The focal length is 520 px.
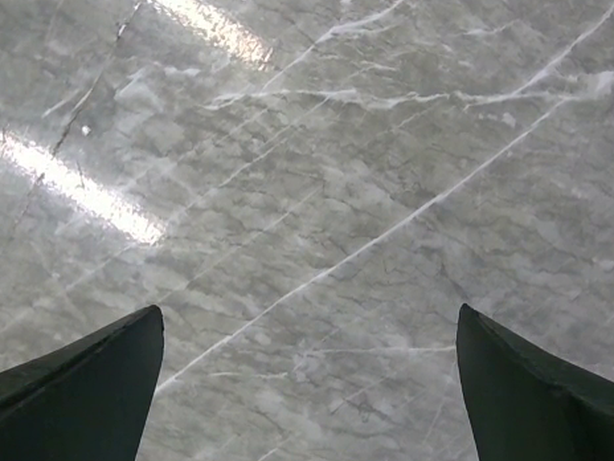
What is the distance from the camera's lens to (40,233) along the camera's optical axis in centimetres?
29.5

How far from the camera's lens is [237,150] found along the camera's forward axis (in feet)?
0.943

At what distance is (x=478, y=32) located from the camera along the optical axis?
0.910ft

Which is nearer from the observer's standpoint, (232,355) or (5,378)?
(5,378)

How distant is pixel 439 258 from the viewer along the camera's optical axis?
0.978 feet

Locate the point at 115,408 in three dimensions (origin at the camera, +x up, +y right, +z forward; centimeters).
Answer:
(-4.0, -4.3, 11.6)

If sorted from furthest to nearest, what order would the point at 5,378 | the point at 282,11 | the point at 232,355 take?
the point at 232,355, the point at 282,11, the point at 5,378

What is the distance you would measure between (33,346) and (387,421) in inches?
8.52

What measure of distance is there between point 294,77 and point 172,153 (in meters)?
0.077

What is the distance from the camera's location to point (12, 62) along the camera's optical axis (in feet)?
0.918

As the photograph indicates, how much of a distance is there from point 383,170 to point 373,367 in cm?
11.7

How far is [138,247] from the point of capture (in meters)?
0.296

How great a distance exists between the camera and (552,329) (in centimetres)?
30.6

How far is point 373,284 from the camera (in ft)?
0.986

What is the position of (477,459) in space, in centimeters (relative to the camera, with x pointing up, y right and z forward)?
(-14.5, 10.8, 32.0)

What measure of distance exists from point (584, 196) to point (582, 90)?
5.9 centimetres

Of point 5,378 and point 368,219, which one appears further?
point 368,219

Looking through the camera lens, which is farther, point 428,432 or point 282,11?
point 428,432

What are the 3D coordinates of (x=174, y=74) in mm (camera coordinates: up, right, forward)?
(82, -70, 281)

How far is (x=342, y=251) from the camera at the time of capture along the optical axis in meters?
0.297

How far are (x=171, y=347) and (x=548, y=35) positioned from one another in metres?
0.274

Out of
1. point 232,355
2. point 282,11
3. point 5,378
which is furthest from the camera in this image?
point 232,355

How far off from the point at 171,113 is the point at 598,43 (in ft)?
0.766
